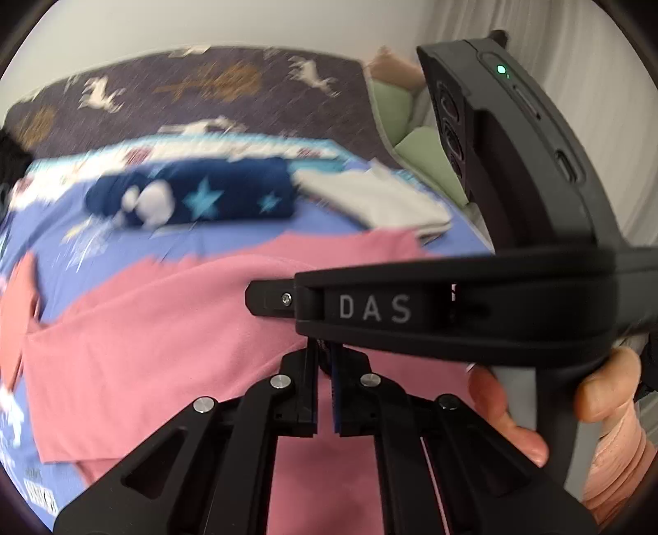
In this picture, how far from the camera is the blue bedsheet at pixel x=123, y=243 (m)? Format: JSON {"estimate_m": 0.276}
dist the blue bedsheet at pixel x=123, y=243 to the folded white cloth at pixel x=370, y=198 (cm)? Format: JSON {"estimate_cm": 38.7}
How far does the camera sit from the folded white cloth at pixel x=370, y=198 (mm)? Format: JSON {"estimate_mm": 397}
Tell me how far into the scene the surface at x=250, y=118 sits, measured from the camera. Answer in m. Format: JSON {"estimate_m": 0.799}
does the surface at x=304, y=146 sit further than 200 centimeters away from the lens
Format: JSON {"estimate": false}
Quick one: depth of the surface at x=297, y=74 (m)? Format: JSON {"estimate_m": 0.902}
